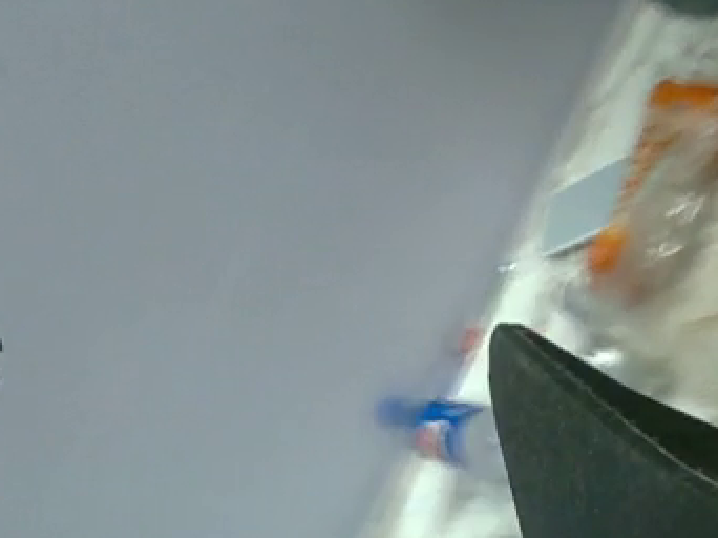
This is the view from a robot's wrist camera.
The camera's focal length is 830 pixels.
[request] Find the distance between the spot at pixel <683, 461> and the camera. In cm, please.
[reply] ~8.9 cm
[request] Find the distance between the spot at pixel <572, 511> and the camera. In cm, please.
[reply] ~11.3 cm
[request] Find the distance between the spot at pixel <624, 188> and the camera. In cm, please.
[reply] ~60.8 cm
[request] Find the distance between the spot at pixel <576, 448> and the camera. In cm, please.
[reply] ~11.1 cm
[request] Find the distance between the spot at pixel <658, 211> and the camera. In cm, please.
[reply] ~59.9 cm
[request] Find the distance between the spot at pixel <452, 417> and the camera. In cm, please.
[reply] ~65.2 cm
